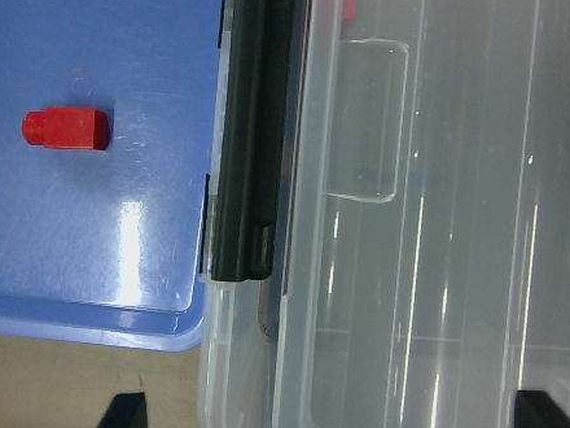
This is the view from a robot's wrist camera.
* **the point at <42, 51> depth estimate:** 473 millimeters
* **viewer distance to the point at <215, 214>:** 314 millimeters
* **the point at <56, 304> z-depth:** 484 millimeters
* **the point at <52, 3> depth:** 471 millimeters
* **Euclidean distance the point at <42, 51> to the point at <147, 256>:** 184 millimeters
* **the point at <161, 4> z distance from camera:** 473 millimeters
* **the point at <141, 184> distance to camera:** 483 millimeters
